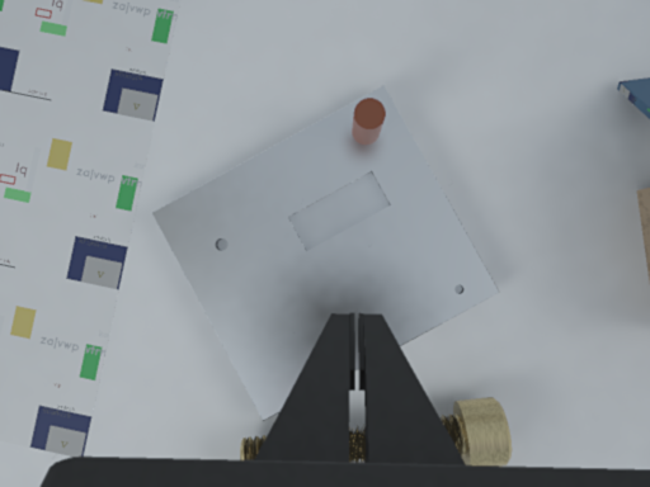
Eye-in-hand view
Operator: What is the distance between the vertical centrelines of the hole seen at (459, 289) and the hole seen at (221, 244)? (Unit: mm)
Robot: 117
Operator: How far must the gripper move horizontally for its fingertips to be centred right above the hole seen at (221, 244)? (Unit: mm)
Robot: 66
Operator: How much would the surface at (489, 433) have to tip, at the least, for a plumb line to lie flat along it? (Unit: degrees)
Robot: 73
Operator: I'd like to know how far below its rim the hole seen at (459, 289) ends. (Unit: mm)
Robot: 4
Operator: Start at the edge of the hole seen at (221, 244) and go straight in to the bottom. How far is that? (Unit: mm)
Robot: 6
